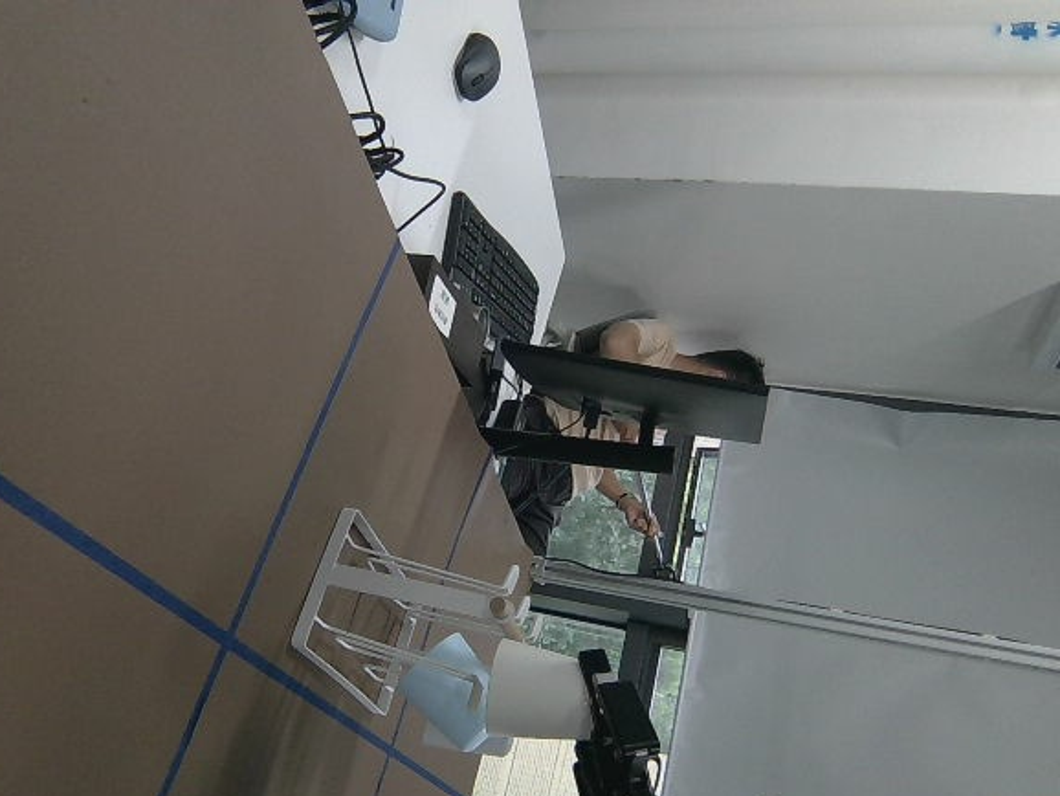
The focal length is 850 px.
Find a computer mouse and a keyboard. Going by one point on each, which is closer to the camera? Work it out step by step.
Computer mouse: pixel (479, 63), depth ≈ 113.8 cm
Keyboard: pixel (479, 261), depth ≈ 126.0 cm
Comparison: 113.8 < 126.0
Closer: computer mouse
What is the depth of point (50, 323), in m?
0.435
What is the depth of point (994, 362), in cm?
254.5
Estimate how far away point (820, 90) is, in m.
2.288
